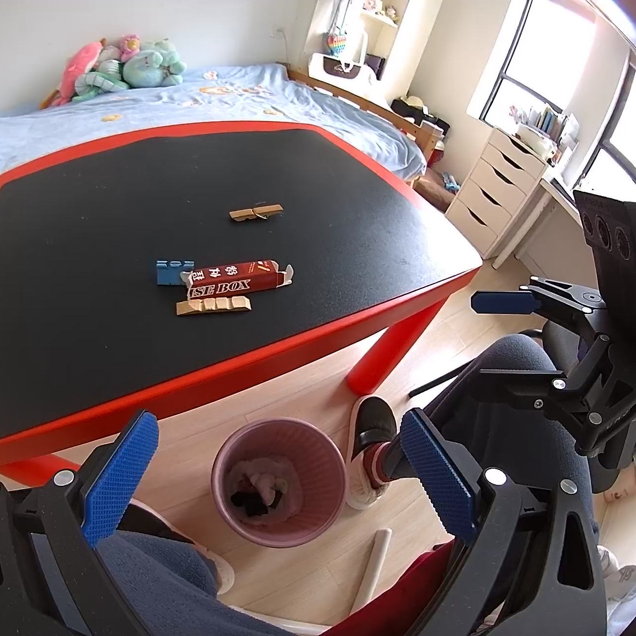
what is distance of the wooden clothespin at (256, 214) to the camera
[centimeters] Depth: 31.0 cm.
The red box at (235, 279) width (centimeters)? Somewhere near 2.7 cm.
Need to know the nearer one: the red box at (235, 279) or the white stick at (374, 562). Going with the red box.
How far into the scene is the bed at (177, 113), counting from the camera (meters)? Looks like 0.686 m.
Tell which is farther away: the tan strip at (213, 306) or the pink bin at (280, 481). Probably the pink bin.
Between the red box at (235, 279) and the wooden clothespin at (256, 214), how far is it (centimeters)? Best guess: 11.0 cm.
